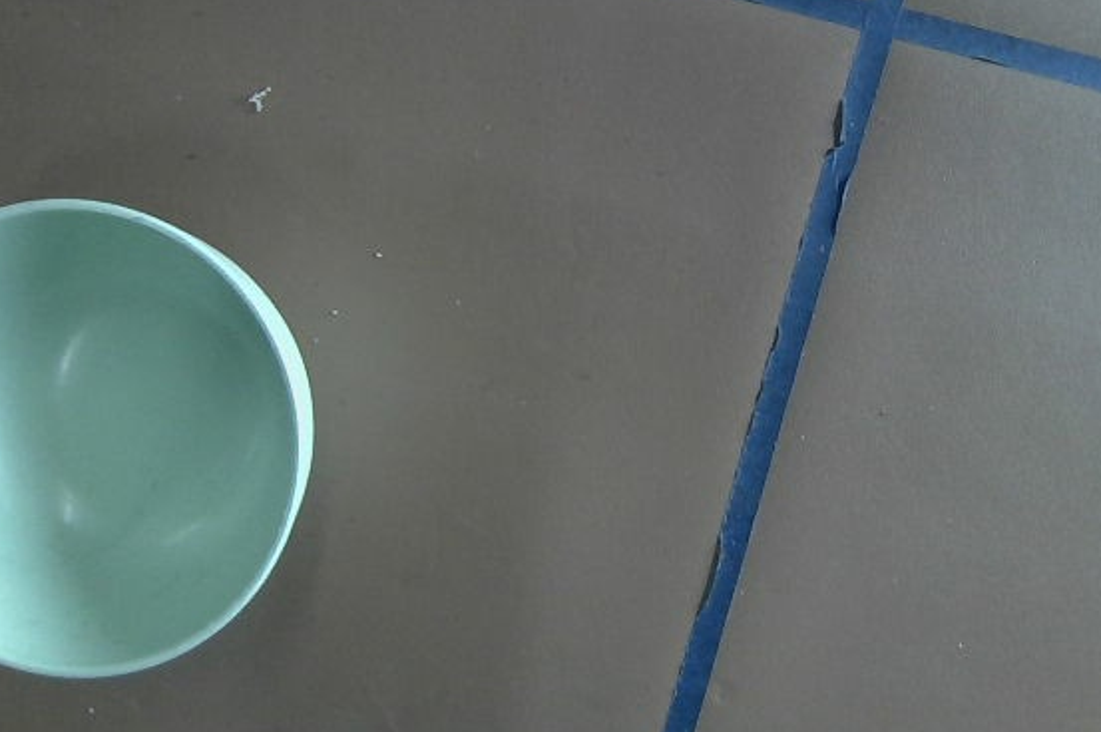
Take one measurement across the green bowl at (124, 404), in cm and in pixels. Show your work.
Real size ≈ 13.0 cm
Opposite edges: (124, 207), (124, 671)
Size in the image = 671 − 207 = 464 px
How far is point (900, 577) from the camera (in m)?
0.30
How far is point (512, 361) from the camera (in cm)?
30.6
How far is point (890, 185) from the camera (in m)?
0.30
